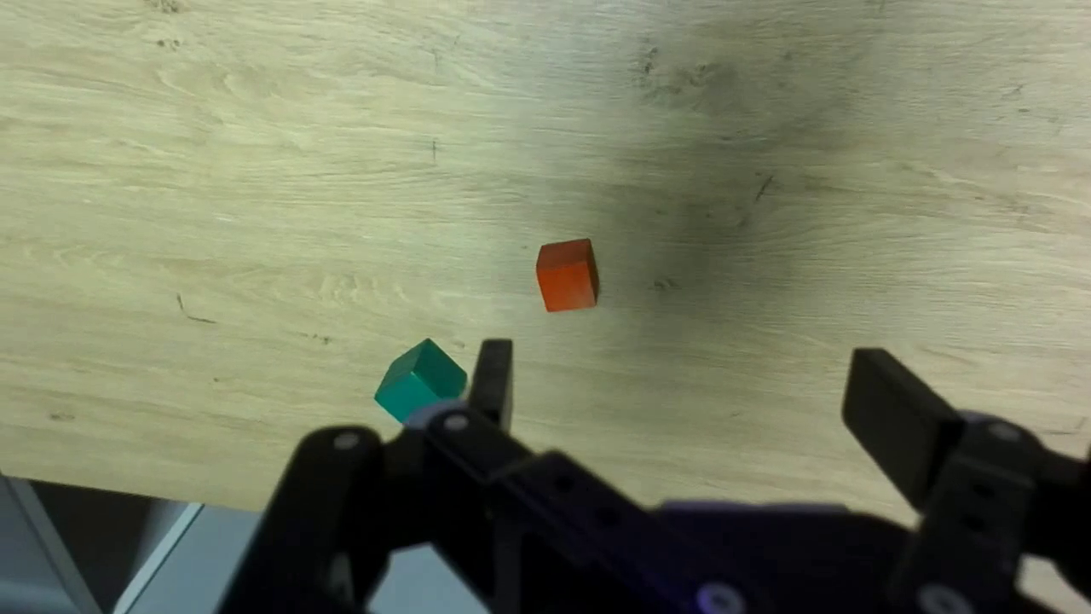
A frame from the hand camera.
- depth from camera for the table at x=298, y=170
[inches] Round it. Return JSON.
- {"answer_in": 19}
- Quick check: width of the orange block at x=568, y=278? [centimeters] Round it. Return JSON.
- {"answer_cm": 5}
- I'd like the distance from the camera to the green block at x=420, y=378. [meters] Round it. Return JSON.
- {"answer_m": 0.53}
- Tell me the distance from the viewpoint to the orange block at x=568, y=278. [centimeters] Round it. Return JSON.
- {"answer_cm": 47}
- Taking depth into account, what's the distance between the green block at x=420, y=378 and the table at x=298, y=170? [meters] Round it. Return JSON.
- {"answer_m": 0.19}
